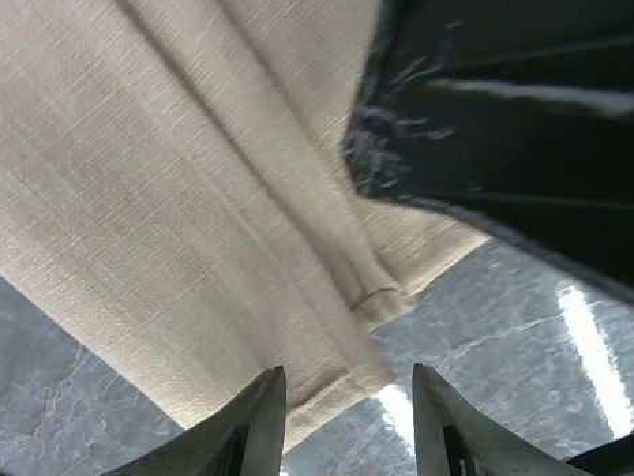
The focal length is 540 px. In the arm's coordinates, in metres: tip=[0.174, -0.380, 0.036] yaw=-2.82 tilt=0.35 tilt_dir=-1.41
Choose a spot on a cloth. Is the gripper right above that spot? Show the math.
Cloth: at (126, 142)
Spot straight below the gripper: (346, 355)
Offset right in the picture ≈ -0.053 m
Offset up in the picture ≈ 0.063 m
Picture right, in the arm's axes = (cos(yaw), sin(yaw)) = (cos(-2.82), sin(-2.82)) = (-0.949, -0.316)
Picture up, in the arm's axes = (-sin(yaw), cos(yaw)) = (0.316, -0.949)
Move = offset right × picture right + offset up × picture up = -0.053 × (-0.949, -0.316) + 0.063 × (0.316, -0.949) = (0.070, -0.043) m
Goal = tip + move = (0.174, -0.380) + (0.070, -0.043) = (0.244, -0.423) m
Distance to move = √(0.070² + (-0.043)²) = 0.082 m
Lined up (within 0.02 m)? 0.082 ≥ 0.02, so no
